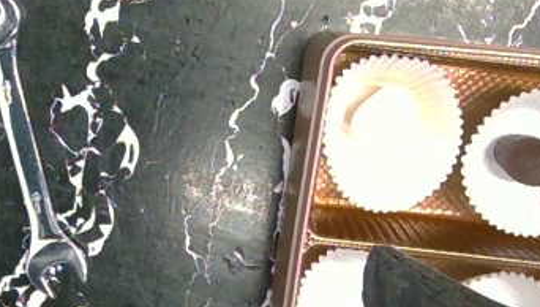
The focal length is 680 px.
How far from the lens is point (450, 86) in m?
0.350

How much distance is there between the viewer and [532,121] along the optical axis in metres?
0.361

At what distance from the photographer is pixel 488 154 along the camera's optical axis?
36.2cm

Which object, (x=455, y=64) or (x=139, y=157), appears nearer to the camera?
(x=455, y=64)

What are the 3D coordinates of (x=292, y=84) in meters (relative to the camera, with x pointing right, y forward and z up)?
(0.011, 0.371, 0.036)

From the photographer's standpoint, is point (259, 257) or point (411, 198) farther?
point (259, 257)

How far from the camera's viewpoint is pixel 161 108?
366 mm

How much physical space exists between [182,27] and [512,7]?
170 millimetres

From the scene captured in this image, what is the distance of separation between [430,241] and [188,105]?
0.143 meters

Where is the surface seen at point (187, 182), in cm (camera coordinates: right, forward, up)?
(-4.7, 37.6, -1.6)

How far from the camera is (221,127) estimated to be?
1.218 ft

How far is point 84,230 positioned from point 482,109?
21.9cm

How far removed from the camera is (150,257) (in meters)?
0.383

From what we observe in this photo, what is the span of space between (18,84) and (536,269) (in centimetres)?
28.8

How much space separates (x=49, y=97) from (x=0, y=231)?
8.3 centimetres

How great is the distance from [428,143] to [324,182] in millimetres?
55

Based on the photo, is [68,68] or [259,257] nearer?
[68,68]

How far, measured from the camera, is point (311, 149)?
32.4 cm

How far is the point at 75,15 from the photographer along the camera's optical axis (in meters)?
0.351

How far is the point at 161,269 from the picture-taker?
385 millimetres

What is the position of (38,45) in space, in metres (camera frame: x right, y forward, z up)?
(-0.123, 0.352, 0.058)
